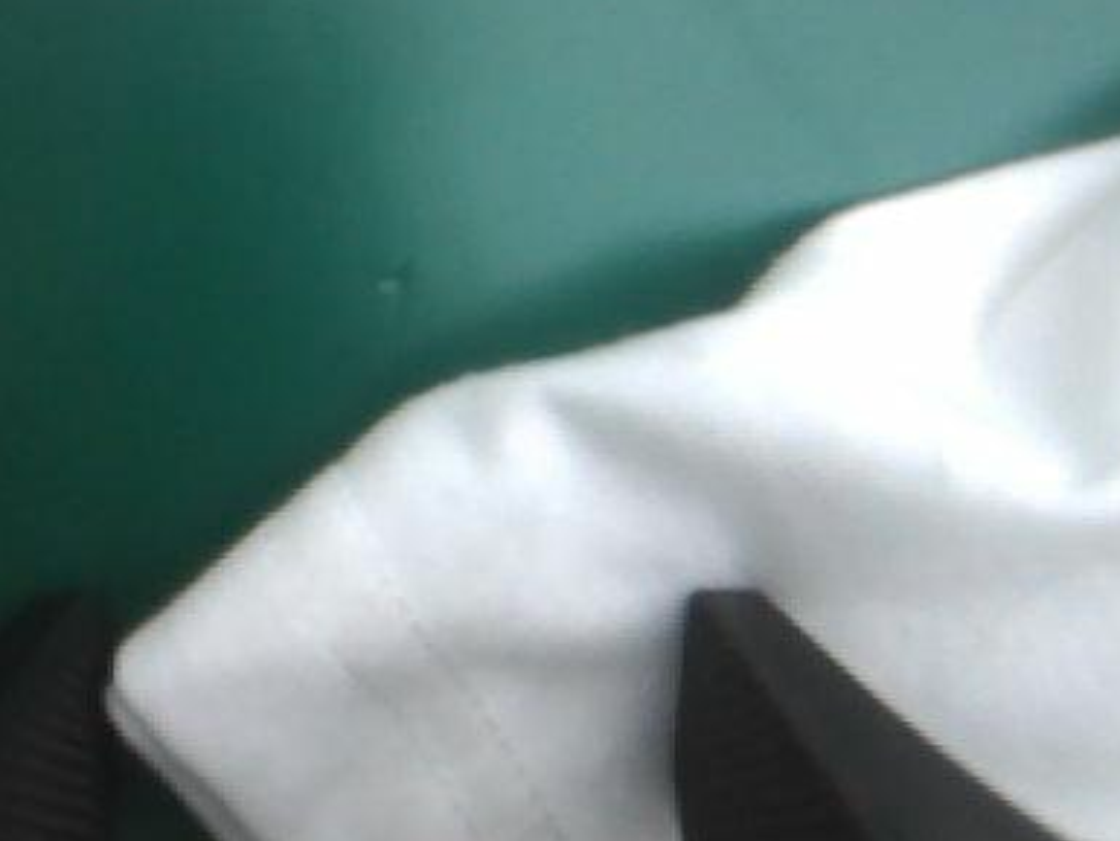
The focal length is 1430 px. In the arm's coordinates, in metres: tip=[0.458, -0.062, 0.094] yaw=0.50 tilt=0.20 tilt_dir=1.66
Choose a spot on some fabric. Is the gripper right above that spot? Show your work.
Fabric: pixel (1010, 437)
Spot straight below the gripper: (414, 693)
Offset right in the image ≈ 0.049 m
Offset up in the image ≈ 0.020 m
Image right, in the arm's axes = (cos(yaw), sin(yaw)) = (cos(0.50), sin(0.50)) = (0.878, 0.479)
Image up, in the arm's axes = (-sin(yaw), cos(yaw)) = (-0.479, 0.878)
Move = offset right × image right + offset up × image up = 0.049 × (0.878, 0.479) + 0.020 × (-0.479, 0.878) = (0.033, 0.041) m
Goal = tip + move = (0.458, -0.062) + (0.033, 0.041) = (0.491, -0.021) m
Distance to move = √(0.033² + 0.041²) = 0.053 m
Lined up (within 0.02 m)? 0.053 ≥ 0.02, so no
